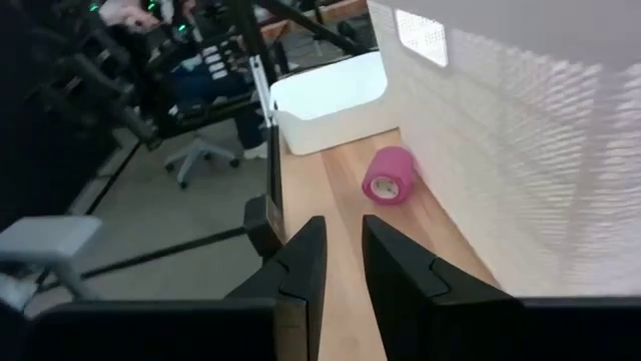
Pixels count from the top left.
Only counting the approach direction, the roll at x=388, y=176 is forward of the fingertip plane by 8.7 inches.
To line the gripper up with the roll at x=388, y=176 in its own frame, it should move 2.3 inches right and 2.4 inches down.
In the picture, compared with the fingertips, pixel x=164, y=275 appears lower.
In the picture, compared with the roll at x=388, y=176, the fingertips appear lower.
